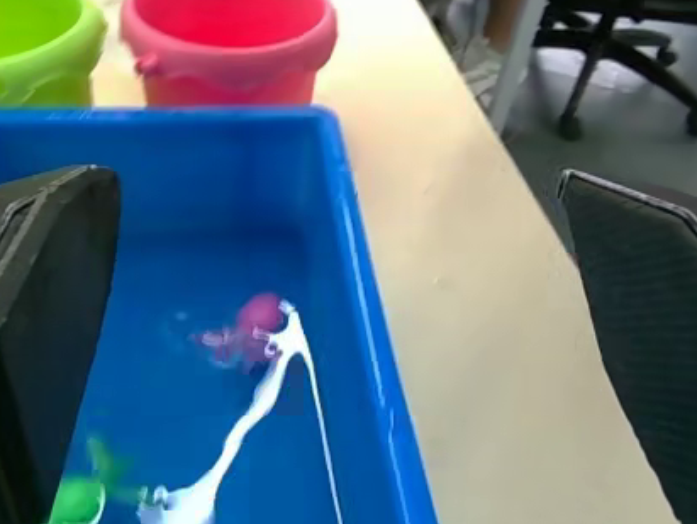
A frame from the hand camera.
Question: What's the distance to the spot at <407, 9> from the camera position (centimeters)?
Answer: 54.7

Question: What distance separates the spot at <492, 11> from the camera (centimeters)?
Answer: 145.6

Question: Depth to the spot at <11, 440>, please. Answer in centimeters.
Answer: 6.2

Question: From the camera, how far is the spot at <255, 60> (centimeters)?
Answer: 31.0

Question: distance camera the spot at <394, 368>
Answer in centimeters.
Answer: 20.3

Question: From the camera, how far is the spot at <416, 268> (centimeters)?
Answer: 34.4

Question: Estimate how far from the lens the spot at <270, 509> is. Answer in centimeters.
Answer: 22.7

